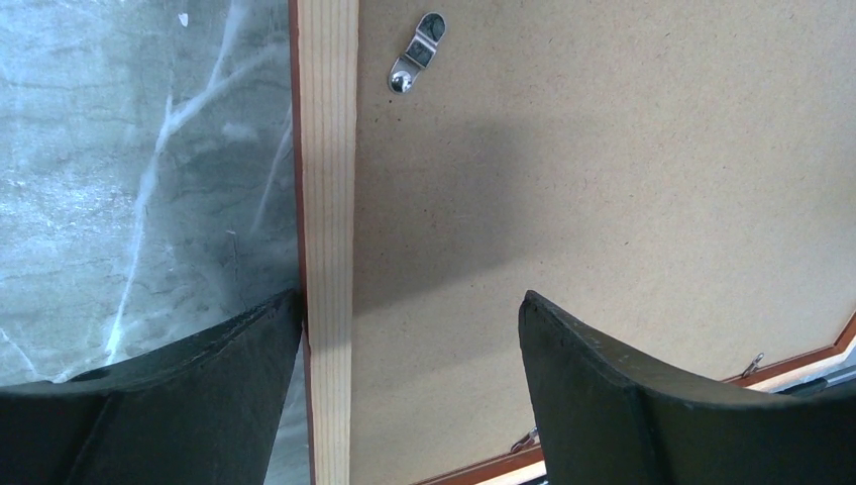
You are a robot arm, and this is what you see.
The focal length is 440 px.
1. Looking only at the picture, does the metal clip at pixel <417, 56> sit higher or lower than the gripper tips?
Higher.
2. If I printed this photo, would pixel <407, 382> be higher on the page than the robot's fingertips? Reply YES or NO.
NO.
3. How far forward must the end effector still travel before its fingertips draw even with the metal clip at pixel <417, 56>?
Approx. 4.1 cm.
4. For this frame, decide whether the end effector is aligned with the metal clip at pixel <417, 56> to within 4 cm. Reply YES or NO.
NO.
